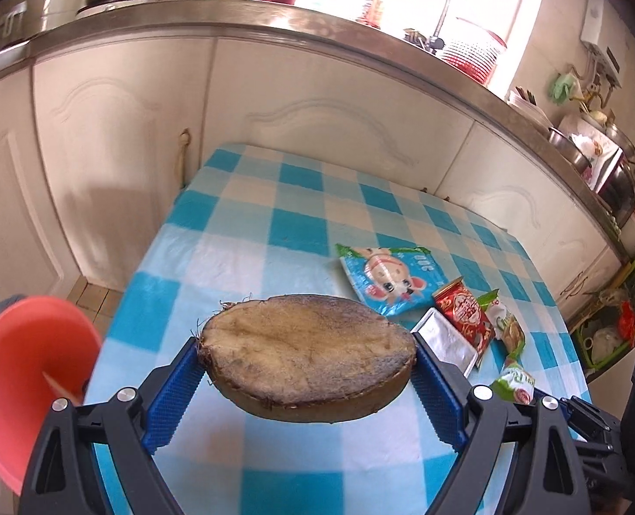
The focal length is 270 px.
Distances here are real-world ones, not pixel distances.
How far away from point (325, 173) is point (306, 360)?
0.309 metres

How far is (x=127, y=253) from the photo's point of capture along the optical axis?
52.6 cm

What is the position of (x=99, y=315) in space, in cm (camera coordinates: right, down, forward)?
(-65.0, 16.9, 59.2)

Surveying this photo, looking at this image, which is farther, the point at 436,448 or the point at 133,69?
the point at 133,69

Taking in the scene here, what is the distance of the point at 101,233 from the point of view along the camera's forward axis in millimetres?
478

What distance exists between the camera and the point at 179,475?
0.086 meters

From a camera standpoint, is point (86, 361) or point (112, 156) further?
point (112, 156)

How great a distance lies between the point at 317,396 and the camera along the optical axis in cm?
7.7

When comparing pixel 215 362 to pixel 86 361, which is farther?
pixel 86 361

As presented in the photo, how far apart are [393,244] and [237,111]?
283 millimetres

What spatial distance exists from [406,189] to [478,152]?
0.154 metres

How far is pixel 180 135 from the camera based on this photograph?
13.76 inches

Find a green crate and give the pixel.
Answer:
(614, 325)

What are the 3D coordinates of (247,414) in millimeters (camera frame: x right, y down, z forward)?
(-37, 85, 124)

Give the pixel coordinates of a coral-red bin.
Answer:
[25,373]

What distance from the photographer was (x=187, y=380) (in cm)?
8.6

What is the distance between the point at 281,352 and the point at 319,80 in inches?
13.80

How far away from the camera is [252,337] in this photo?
0.100 metres

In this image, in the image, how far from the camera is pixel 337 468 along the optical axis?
0.375 ft
